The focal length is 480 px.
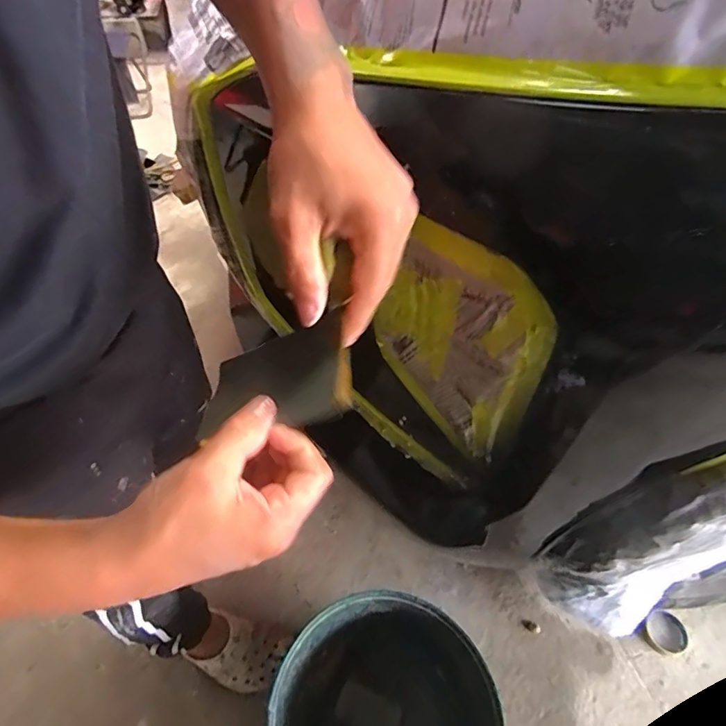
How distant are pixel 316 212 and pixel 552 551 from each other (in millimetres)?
484

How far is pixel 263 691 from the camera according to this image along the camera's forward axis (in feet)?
2.944

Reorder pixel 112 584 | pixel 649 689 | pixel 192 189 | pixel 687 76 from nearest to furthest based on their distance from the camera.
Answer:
pixel 112 584 < pixel 687 76 < pixel 192 189 < pixel 649 689

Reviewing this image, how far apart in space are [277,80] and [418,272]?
0.569 ft

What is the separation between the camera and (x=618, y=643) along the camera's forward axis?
0.953 metres

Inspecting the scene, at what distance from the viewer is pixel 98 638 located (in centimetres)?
93.5

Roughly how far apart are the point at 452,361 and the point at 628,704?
0.916 metres

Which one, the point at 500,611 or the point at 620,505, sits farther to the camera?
the point at 500,611

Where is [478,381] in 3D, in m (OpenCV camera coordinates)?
(0.097, 0.015, 0.398)

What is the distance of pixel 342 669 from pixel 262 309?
2.143ft

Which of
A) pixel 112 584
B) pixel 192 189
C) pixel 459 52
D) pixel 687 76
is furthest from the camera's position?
pixel 192 189

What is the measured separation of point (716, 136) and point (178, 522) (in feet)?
1.239

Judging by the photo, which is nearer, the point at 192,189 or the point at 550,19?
the point at 550,19

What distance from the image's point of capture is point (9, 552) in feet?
0.765

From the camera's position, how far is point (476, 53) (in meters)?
0.332

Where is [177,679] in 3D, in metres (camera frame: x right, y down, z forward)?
(-0.353, 0.602, 0.907)

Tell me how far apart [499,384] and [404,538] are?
799 mm

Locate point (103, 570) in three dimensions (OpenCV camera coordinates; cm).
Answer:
(-12.7, 10.2, 23.4)

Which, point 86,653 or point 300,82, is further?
point 86,653

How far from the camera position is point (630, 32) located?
284 millimetres

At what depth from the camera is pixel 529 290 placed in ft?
1.066

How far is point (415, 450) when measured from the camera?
1.749ft

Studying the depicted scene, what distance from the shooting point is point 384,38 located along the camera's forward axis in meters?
0.366
